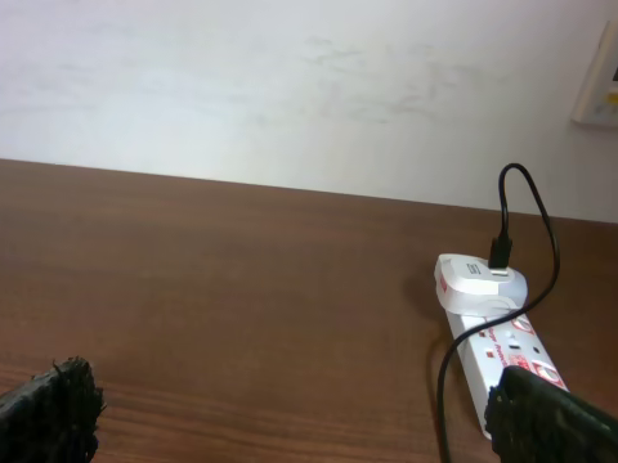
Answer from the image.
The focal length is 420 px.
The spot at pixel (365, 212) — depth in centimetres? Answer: About 57.6 centimeters.
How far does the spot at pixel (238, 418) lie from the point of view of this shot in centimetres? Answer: About 28.0 centimeters.
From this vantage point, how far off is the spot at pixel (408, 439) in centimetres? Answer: About 27.9 centimeters.
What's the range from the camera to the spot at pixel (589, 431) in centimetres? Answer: About 6.6 centimeters.
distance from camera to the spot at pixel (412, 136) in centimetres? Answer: About 58.1 centimeters.
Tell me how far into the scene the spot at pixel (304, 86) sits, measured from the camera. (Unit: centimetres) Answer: About 55.7 centimeters.
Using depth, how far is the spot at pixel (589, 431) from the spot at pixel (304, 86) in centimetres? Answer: About 54.2 centimeters.
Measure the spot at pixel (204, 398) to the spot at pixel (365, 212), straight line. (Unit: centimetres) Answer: About 35.3 centimeters.
